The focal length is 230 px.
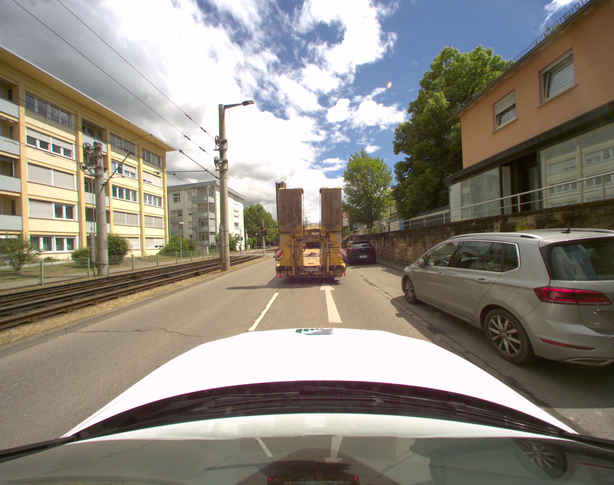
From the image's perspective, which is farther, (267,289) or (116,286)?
(116,286)

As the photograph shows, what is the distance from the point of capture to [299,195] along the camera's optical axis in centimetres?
821

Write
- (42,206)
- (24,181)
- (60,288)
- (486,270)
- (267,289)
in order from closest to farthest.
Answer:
(486,270)
(267,289)
(60,288)
(24,181)
(42,206)

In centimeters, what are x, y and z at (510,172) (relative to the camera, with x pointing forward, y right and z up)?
(967, 838, 283)

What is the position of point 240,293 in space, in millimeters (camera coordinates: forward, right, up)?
(6959, -2159, -1573)

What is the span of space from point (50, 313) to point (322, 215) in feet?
25.9

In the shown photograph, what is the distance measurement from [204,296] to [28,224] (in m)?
19.9

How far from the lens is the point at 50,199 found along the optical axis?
713 inches

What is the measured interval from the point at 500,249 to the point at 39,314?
9.65 m

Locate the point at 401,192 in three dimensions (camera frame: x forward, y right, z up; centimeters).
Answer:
(1919, 752, 397)

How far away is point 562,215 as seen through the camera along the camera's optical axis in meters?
4.44

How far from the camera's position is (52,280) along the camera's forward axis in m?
11.7

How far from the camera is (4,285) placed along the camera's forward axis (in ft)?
34.8

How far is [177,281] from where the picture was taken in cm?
1108

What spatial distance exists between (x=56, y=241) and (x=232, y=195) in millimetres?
34436

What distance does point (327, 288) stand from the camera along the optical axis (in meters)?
7.77

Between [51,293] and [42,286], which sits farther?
[42,286]

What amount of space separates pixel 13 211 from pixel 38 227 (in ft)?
5.44

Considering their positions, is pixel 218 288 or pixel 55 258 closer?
pixel 218 288

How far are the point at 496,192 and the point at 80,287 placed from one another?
18002 mm

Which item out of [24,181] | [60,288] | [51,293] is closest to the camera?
[51,293]

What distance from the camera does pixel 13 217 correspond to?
15786 mm

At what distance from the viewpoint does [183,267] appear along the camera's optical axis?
16.9m
